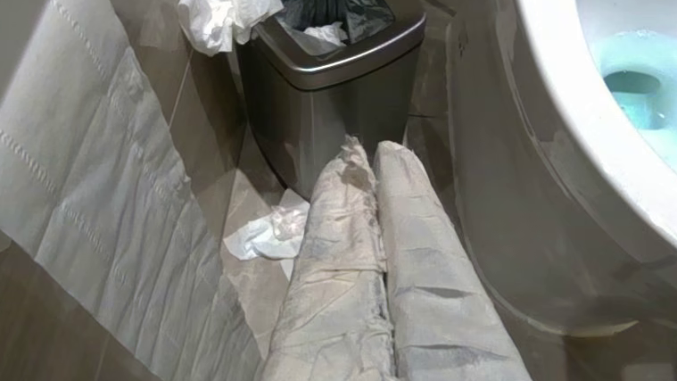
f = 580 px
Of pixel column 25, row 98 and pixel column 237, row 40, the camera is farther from pixel column 237, row 40.
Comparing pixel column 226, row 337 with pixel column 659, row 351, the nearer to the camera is pixel column 226, row 337.
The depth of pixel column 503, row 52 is 49.6 cm.
